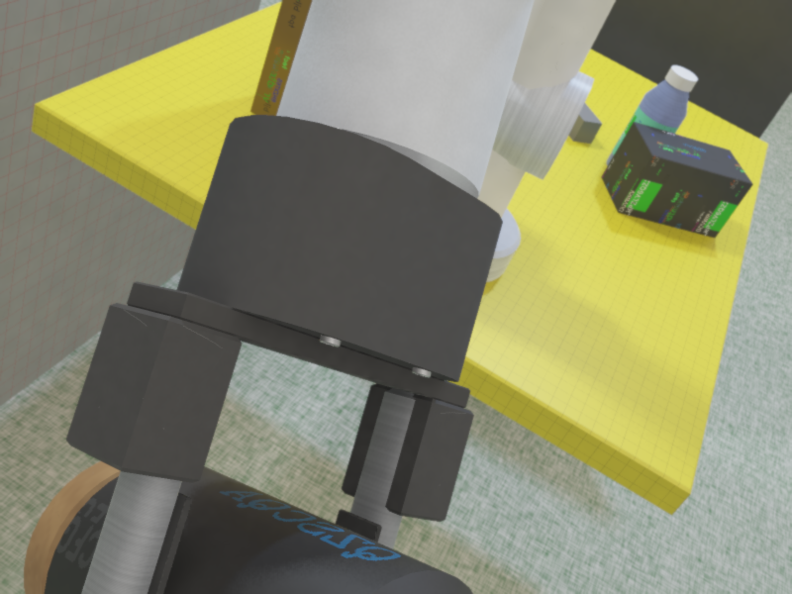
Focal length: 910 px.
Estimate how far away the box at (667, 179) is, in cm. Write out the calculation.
True span ≈ 13.9 cm
Edges: (610, 162), (740, 201)
Span in pixels = √((740 − 610)² + (201 − 162)²) = 136 px
Distance = focal length × true span / span in pixels = 910 × 13.9 / 136 = 93.0 cm
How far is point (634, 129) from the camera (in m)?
0.952
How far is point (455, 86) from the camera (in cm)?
22.3
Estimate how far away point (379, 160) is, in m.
0.209
